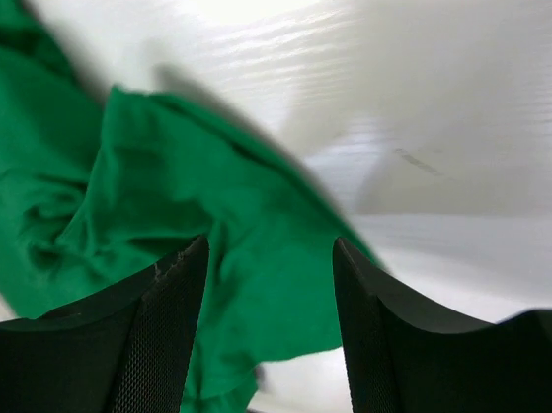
Given the surface at (421,173) and the surface at (145,231), the farther one from the lens is the surface at (145,231).
Measured from the camera, the surface at (538,306) is 14.9 centimeters away.
From where the picture was taken, the surface at (288,272) is about 18.8 centimeters away.
Weighing the surface at (80,292) against the surface at (10,44) for camera distance, the nearer is the surface at (10,44).
Along the camera's viewing axis, the surface at (379,272) is 10.7 centimeters out.
